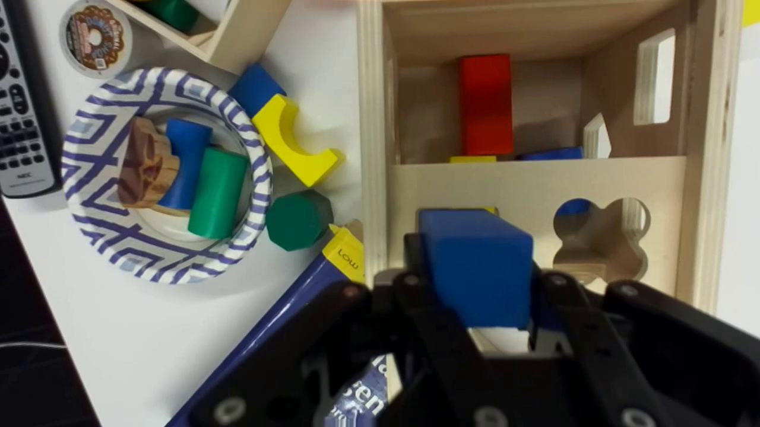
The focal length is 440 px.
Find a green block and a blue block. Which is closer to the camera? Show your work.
Green block: pixel (299, 219), depth ≈ 28.1 cm
Blue block: pixel (481, 267), depth ≈ 13.3 cm
Depths: 13.3 < 28.1
Closer: blue block
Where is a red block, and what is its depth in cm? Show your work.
Position in the image: (487, 106)
Endpoints: (460, 106), (512, 104)
Size in pixels = √((512 - 460)² + (106 - 104)²) = 52 px
True size ≈ 3.0 cm
Distance from the camera = focal length · true size / size in pixels = 440 · 3.0 / 52 = 25.4 cm
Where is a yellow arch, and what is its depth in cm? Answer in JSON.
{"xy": [285, 143], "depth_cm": 28.4}
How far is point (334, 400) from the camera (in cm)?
11.4
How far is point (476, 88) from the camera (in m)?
0.256
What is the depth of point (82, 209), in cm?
30.5
